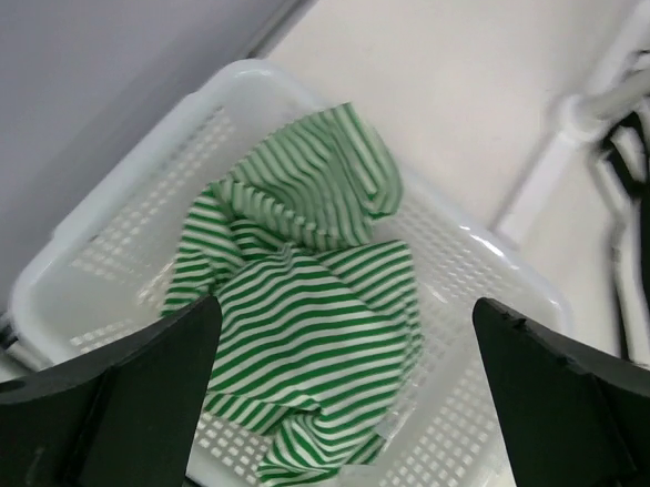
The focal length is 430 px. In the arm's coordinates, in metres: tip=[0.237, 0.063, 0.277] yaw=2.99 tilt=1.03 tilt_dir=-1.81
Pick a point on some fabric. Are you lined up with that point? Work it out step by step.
Fabric: at (318, 349)
Going straight down, the gripper lands at: (320, 314)
Offset right in the image: about 0.000 m
Offset up in the image: about -0.023 m
Image right, in the arm's axes = (cos(yaw), sin(yaw)) = (cos(2.99), sin(2.99)) = (-0.989, 0.151)
Image up, in the arm's axes = (-sin(yaw), cos(yaw)) = (-0.151, -0.989)
Move = offset right * image right + offset up * image up = 0.000 * (-0.989, 0.151) + (-0.023) * (-0.151, -0.989) = (0.003, 0.023) m
Goal = tip + move = (0.237, 0.063) + (0.003, 0.023) = (0.240, 0.086) m
Length of the move = sqrt(0.003^2 + 0.023^2) = 0.023 m
Lined up (within 0.02 m)? 0.023 >= 0.02, so no
